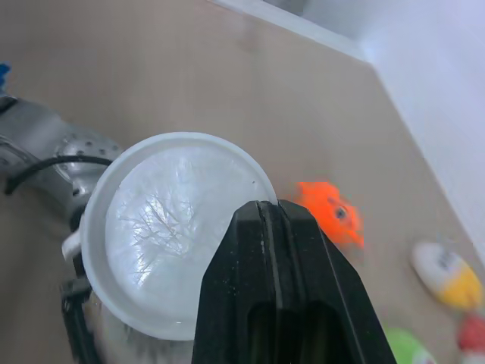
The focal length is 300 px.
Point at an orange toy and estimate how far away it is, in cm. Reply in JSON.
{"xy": [337, 218], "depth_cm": 35.0}
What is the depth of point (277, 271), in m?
0.063
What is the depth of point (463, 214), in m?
0.548
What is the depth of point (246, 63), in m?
0.531
